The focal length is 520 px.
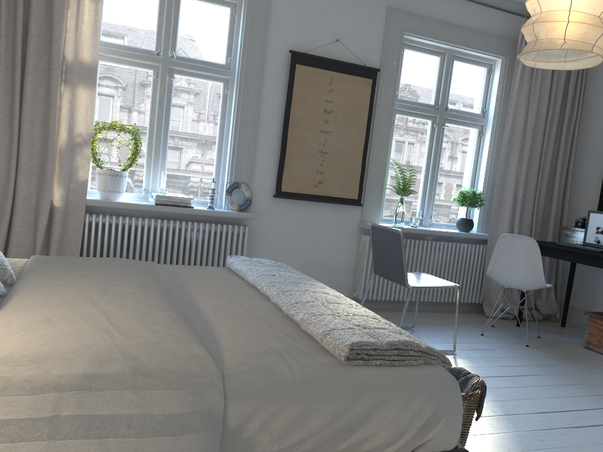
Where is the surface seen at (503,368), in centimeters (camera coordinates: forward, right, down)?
(331, 128, 84)

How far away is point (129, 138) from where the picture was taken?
12.6 ft

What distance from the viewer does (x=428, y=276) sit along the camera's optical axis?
12.3 ft

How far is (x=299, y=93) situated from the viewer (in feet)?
13.3

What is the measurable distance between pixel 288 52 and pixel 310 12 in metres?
0.36

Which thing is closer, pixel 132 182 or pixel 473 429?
pixel 473 429

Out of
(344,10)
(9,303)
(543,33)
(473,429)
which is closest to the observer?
(9,303)

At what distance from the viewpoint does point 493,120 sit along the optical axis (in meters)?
4.80

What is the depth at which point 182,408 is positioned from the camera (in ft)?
3.83

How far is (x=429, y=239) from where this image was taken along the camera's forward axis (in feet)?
15.5

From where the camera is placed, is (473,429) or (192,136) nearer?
(473,429)

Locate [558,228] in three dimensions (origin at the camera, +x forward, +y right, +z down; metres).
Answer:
(4.88, 2.40, -0.06)

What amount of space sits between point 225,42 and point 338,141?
116 centimetres

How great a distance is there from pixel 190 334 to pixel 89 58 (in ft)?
8.54

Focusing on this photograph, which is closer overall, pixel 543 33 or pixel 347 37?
pixel 543 33

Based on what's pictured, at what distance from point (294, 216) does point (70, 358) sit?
310cm

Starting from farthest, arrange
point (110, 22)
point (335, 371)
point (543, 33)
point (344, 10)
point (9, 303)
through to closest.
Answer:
point (344, 10), point (110, 22), point (543, 33), point (9, 303), point (335, 371)

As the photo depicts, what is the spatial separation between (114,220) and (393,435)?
279cm

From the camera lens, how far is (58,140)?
3.37m

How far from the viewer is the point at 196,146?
158 inches

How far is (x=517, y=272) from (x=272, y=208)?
6.36 feet

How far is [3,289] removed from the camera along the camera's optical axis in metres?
1.70

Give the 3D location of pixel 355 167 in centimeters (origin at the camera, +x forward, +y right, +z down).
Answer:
(433, 45, -57)
